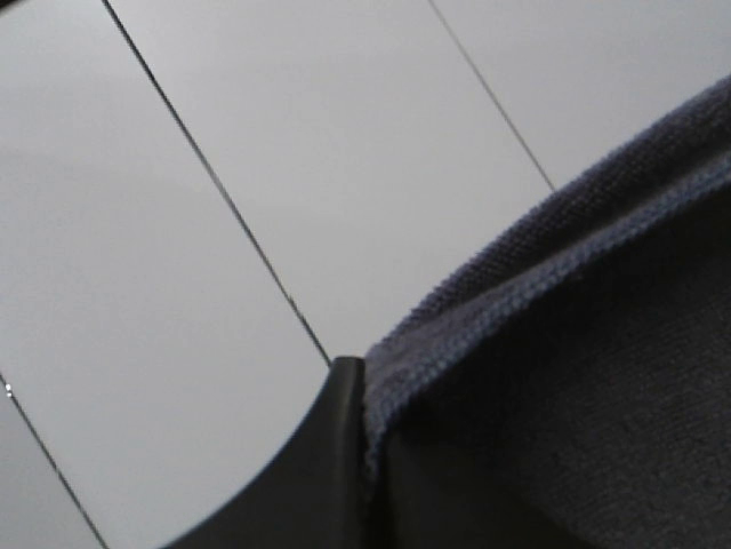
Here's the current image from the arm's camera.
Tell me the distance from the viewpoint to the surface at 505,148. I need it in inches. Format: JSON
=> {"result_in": 31.2}
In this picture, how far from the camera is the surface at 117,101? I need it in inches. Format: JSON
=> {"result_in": 27.9}
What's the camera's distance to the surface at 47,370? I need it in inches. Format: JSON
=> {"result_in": 27.2}
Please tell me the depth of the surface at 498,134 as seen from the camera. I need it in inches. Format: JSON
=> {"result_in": 31.1}
